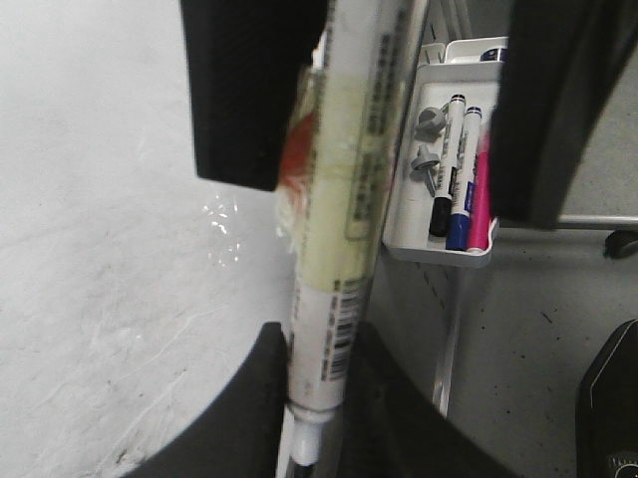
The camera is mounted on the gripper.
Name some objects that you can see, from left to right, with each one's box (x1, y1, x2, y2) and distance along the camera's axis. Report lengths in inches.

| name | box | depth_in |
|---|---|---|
| white plastic tray | [383, 62, 501, 268] | 16.8 |
| pink marker | [467, 130, 492, 253] | 15.5 |

